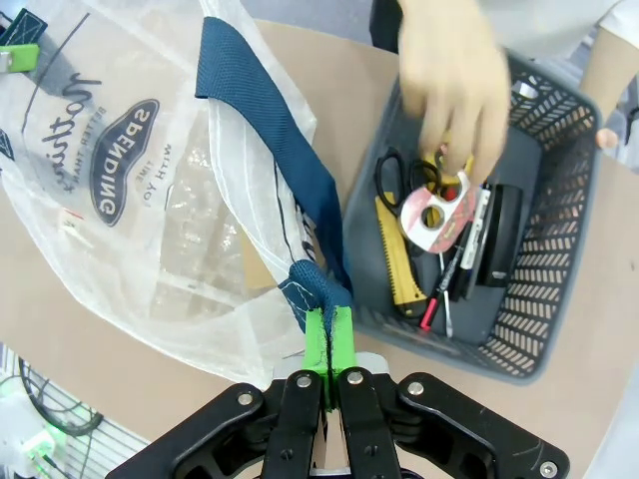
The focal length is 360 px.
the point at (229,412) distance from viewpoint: 4 in
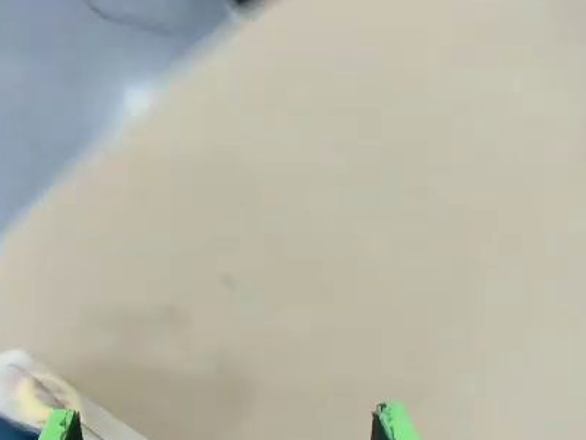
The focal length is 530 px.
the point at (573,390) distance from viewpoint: 19 in
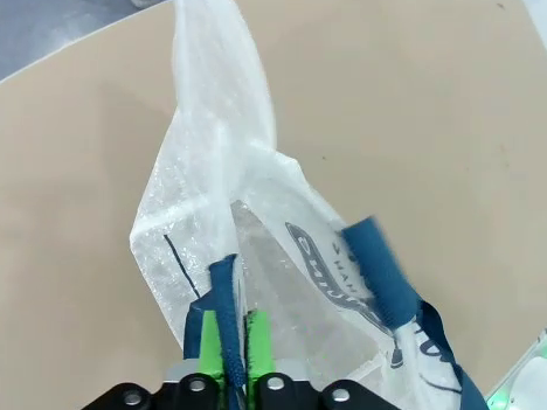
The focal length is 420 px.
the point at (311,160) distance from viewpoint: 16 in
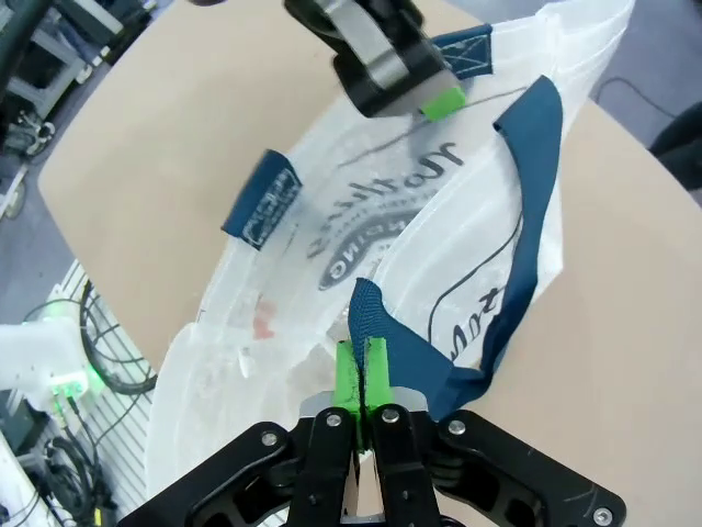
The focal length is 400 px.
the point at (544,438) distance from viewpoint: 14 in
